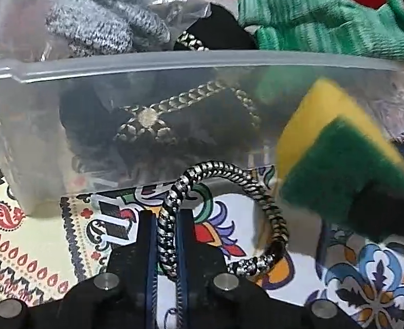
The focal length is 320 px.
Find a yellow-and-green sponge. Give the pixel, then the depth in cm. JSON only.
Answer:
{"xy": [332, 153], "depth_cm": 9.4}

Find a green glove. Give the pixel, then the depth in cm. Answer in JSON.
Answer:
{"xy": [322, 24], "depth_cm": 13.4}

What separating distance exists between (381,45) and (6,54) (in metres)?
0.153

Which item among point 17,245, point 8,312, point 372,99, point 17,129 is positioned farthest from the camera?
point 372,99

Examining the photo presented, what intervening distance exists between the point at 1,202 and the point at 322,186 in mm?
132

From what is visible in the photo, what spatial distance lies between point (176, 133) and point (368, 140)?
6.7cm

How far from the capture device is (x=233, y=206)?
0.490 feet

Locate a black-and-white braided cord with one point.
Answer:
[219,179]

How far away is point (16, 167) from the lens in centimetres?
9.7

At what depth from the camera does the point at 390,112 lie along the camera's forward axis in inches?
6.45

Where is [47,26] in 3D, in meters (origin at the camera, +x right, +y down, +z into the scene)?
(-0.073, -0.065, 0.126)

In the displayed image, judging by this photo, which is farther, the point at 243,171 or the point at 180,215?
the point at 243,171

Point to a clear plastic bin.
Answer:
(116, 65)

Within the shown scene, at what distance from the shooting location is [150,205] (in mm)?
140

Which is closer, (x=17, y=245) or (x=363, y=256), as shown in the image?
(x=17, y=245)

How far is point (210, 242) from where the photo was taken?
0.447ft

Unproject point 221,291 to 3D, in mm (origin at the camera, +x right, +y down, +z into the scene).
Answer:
(6, 33, 78)

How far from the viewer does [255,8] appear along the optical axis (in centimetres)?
15.8

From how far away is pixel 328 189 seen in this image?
10.3cm

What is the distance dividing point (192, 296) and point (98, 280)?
0.085 ft

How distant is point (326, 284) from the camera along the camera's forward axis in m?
0.135
